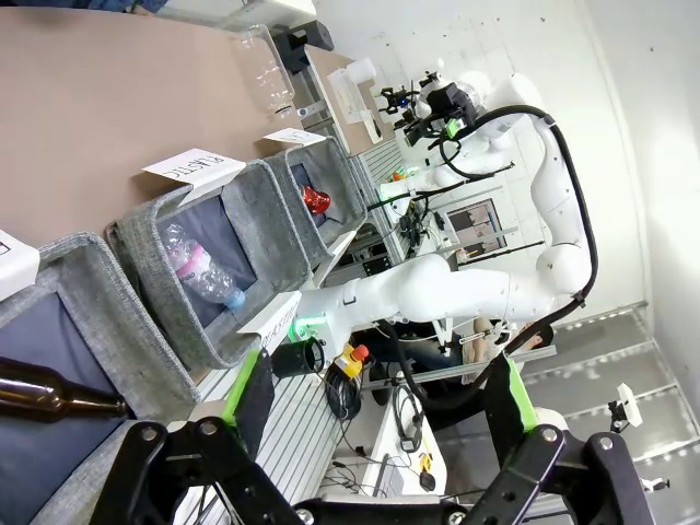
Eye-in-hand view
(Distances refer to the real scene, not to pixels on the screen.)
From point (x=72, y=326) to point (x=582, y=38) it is 149 inches.
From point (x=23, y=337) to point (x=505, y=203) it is 139 inches.
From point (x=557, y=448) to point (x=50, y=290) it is 18 inches.
